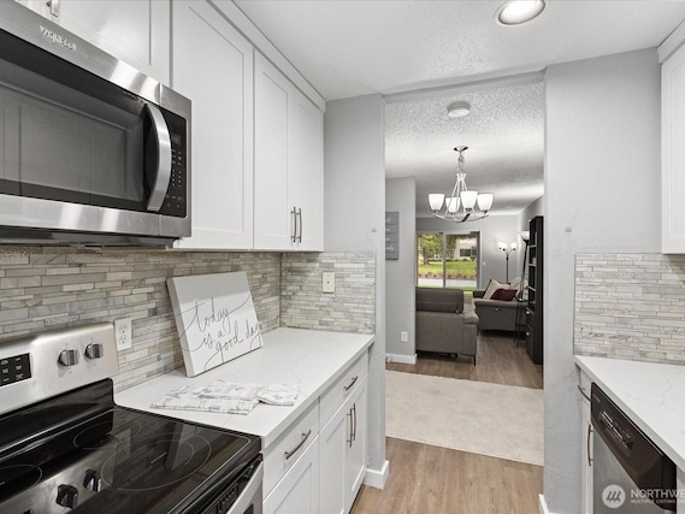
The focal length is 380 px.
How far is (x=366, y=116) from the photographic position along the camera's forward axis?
7.28 ft

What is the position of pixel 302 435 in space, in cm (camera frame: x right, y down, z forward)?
(-14, 60, 128)

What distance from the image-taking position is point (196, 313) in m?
1.54

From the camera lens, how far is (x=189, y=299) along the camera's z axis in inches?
59.6

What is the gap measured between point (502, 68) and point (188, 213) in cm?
169

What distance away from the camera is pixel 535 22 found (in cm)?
153

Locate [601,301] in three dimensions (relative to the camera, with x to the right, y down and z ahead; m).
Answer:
(1.21, 0.21, 1.83)

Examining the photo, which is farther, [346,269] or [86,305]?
[346,269]

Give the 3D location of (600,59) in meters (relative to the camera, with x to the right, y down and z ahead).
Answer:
(1.20, -0.92, 1.83)

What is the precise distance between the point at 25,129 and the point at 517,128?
3331mm

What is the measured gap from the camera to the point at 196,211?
1207 millimetres

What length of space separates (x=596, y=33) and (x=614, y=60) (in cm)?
28

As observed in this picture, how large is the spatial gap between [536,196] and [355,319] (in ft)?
19.9

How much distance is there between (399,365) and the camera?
465cm

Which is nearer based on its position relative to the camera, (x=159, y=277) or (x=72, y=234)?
(x=72, y=234)

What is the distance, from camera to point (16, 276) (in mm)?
983

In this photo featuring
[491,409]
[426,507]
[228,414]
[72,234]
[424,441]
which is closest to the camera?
[72,234]

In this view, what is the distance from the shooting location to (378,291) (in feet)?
7.27

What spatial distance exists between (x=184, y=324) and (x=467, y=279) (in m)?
9.80

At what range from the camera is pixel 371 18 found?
1.50 meters

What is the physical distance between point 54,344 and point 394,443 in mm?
2362

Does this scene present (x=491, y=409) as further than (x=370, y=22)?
Yes

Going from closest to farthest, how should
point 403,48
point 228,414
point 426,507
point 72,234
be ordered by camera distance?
point 72,234 < point 228,414 < point 403,48 < point 426,507
